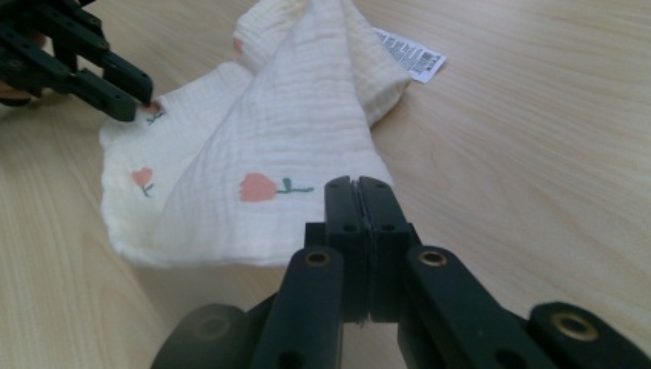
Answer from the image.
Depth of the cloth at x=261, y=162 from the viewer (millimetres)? ~184 millimetres
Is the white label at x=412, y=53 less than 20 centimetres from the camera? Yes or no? no
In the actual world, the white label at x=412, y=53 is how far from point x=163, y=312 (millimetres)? ~229 millimetres
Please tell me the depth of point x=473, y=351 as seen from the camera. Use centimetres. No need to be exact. ~5 centimetres
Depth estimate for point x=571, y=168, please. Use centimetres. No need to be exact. ~17 centimetres
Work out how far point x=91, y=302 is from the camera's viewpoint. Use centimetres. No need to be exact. ~17 centimetres
